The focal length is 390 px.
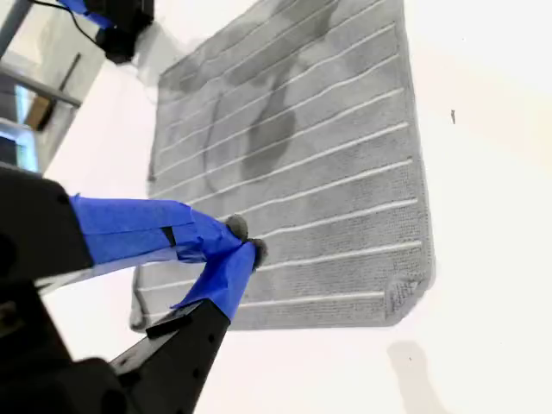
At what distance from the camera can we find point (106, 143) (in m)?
0.56

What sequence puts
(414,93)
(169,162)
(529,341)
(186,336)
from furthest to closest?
(169,162), (414,93), (529,341), (186,336)

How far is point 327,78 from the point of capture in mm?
285

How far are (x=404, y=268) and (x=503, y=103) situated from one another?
98mm

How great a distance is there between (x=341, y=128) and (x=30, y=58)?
3302 mm

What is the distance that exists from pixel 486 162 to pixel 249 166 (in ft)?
0.59

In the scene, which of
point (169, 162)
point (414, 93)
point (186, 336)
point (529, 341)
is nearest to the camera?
point (186, 336)

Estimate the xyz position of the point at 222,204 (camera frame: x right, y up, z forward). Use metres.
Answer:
(-0.050, 0.002, 0.336)

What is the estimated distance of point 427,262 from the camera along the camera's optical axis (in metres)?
0.20

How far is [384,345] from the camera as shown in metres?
0.21

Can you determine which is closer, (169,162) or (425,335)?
(425,335)

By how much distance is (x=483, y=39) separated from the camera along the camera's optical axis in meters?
0.21

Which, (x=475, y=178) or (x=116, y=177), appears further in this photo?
(x=116, y=177)

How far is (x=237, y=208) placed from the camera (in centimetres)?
32.1

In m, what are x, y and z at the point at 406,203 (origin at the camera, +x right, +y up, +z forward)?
(0.072, 0.002, 0.220)

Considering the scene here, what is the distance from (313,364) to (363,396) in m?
0.04

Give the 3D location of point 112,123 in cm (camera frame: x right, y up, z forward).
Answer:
(-24.1, 12.0, 56.5)

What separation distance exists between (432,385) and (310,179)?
5.69 inches

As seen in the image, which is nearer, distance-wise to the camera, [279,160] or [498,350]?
[498,350]

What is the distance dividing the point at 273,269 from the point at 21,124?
10.058 ft

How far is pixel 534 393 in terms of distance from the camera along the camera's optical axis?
6.36 inches

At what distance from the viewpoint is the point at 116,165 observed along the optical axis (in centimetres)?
51.8

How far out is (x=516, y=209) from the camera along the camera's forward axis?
182 mm
